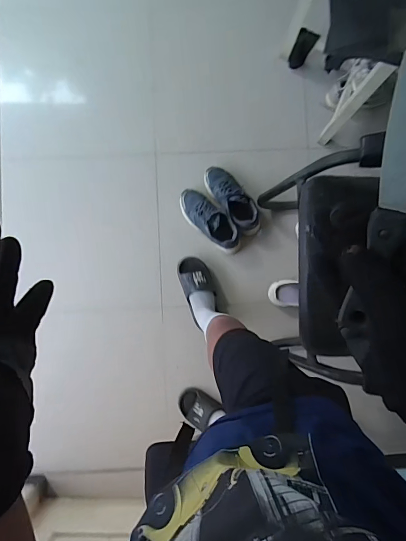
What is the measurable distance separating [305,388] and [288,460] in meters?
0.191

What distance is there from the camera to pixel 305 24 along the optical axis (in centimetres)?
120.6

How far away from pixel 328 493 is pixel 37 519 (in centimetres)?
128.4

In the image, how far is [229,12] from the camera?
1323 millimetres

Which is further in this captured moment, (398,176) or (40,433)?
(40,433)

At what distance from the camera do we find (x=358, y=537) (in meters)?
0.231

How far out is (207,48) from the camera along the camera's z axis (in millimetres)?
1367

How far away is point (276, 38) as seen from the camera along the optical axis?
132.3 centimetres

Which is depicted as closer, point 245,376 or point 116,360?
point 245,376

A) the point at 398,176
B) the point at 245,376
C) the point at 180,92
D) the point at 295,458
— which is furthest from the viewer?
the point at 180,92

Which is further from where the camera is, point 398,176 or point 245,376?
point 245,376

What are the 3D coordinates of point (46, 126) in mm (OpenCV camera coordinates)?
(-615, -565, 1385)

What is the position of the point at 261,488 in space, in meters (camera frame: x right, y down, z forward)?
(0.049, 0.183, 0.295)

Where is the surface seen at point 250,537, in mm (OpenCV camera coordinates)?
(35, 197, 260)

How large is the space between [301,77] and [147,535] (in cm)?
147.9

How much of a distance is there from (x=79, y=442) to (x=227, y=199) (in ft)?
3.373

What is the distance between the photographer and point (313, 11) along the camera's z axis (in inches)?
45.85

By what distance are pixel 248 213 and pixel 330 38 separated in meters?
0.576

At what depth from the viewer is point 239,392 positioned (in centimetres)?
58.5

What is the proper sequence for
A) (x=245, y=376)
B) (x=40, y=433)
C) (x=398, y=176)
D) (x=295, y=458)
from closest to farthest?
(x=398, y=176) → (x=295, y=458) → (x=245, y=376) → (x=40, y=433)

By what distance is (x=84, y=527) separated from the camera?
1.140 meters

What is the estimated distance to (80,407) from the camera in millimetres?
1293

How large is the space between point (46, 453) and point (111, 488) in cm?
26.2
